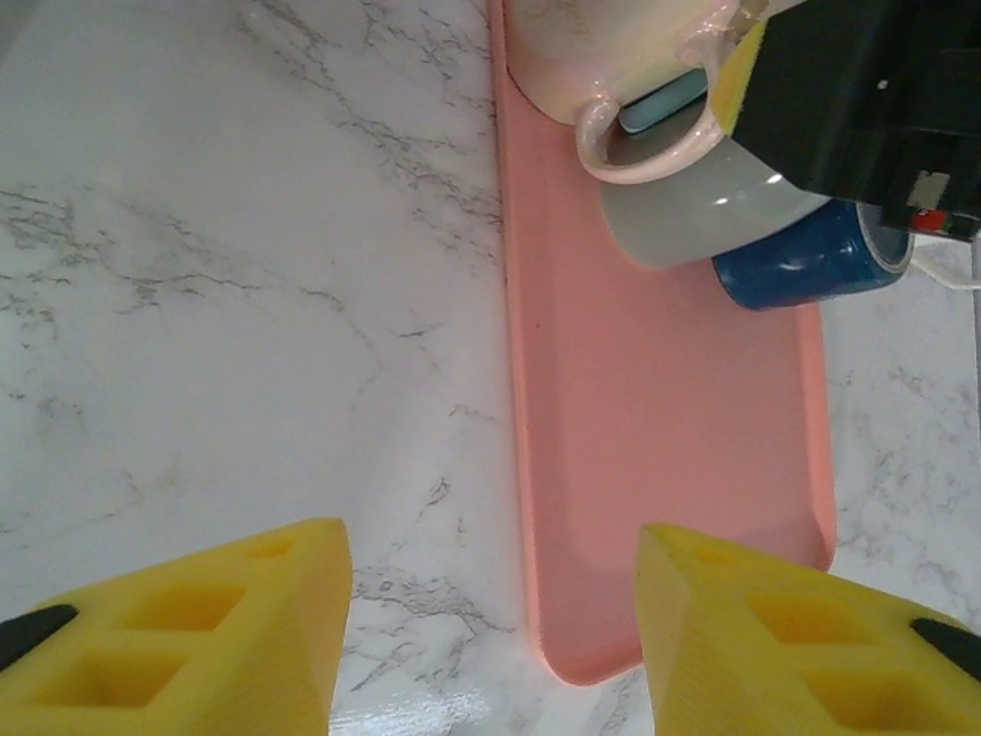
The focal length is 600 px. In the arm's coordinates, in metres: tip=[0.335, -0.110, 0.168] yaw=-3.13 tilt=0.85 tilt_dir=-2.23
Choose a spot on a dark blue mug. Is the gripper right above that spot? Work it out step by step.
Dark blue mug: pixel (836, 253)
Going straight down, the gripper lands at: (255, 481)
Error right in the image ≈ 0.279 m
Error up in the image ≈ 0.118 m
Image right, in the arm's axes = (cos(yaw), sin(yaw)) = (cos(-3.13), sin(-3.13)) = (-1.000, -0.012)
Image up, in the arm's axes = (-sin(yaw), cos(yaw)) = (0.012, -1.000)
Move = error right × image right + error up × image up = 0.279 × (-1.000, -0.012) + 0.118 × (0.012, -1.000) = (-0.278, -0.121) m
New position = tip + move = (0.335, -0.110) + (-0.278, -0.121) = (0.057, -0.231) m
Length of the move = √((-0.278)² + (-0.121)²) = 0.303 m
Lined up (within 0.02 m)? 0.303 ≥ 0.02, so no
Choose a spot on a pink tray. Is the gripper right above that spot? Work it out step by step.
Pink tray: pixel (669, 405)
Going straight down, the gripper lands at: (255, 481)
Error right in the image ≈ 0.227 m
Error up in the image ≈ 0.035 m
Image right, in the arm's axes = (cos(yaw), sin(yaw)) = (cos(-3.13), sin(-3.13)) = (-1.000, -0.012)
Image up, in the arm's axes = (-sin(yaw), cos(yaw)) = (0.012, -1.000)
Move = error right × image right + error up × image up = 0.227 × (-1.000, -0.012) + 0.035 × (0.012, -1.000) = (-0.227, -0.038) m
New position = tip + move = (0.335, -0.110) + (-0.227, -0.038) = (0.108, -0.148) m
Length of the move = √((-0.227)² + (-0.038)²) = 0.230 m
Lined up (within 0.02 m)? 0.230 ≥ 0.02, so no
